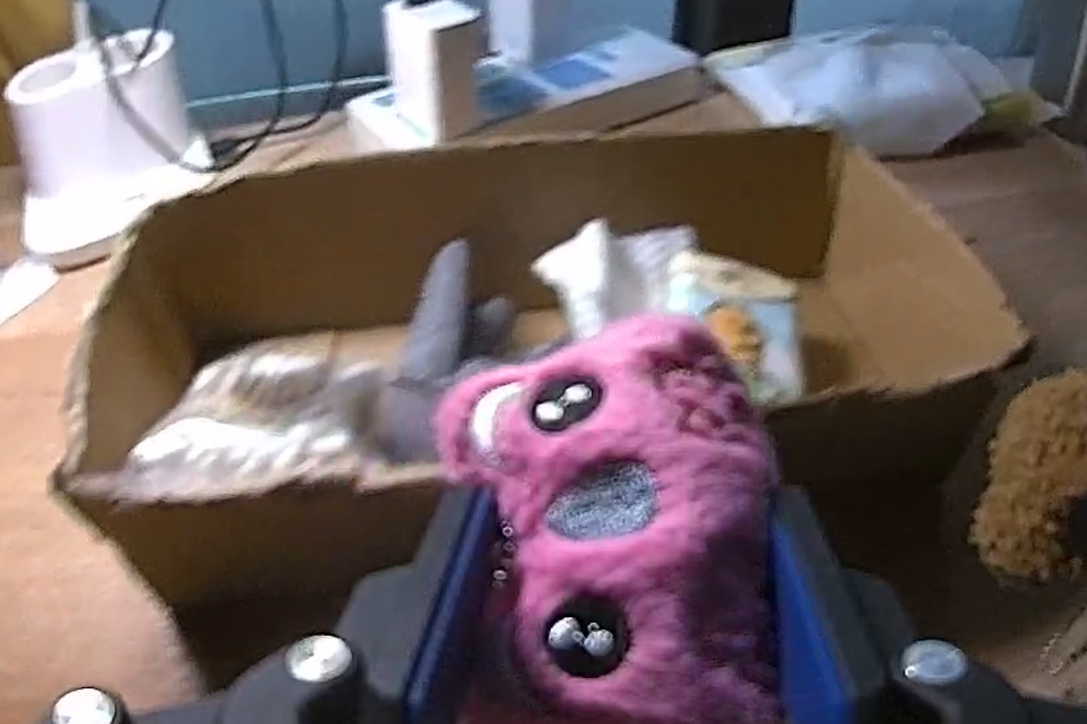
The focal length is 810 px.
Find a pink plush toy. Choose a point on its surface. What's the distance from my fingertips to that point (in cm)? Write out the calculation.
Where the fingertips would meet: at (616, 518), depth ≈ 13.1 cm
Pink plush toy: at (621, 454), depth ≈ 11.4 cm
Ahead = object depth − fingertip depth = 11.4 − 13.1 = -1.7 cm
Right of the fingertips ≈ 0.1 cm
Down from the fingertips ≈ -1.4 cm
Distance = √(ahead² + right² + down²) = √((-1.7)² + 0.1² + (-1.4)²) = 2.2 cm
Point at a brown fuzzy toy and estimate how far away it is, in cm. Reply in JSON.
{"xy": [1045, 454], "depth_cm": 16.8}
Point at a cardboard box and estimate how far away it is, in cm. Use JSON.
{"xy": [320, 252], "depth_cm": 27.1}
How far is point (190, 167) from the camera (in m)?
0.34
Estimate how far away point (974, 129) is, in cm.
43.6
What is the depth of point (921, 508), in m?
0.25
